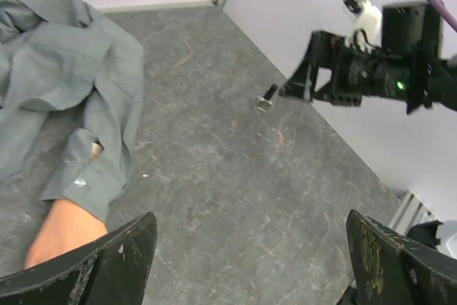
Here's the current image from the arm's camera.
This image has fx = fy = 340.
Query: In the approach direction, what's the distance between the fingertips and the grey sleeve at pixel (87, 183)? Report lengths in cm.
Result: Close to 17.8 cm.
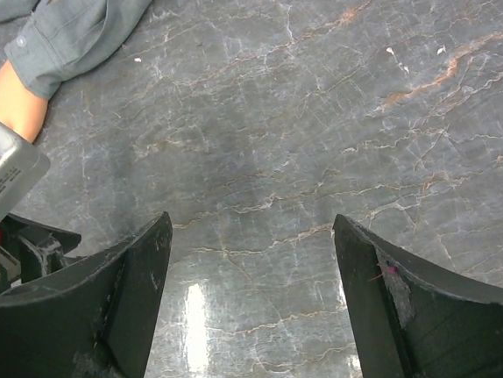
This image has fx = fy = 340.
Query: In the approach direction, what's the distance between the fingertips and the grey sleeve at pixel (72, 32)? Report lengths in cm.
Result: Close to 25.6 cm.
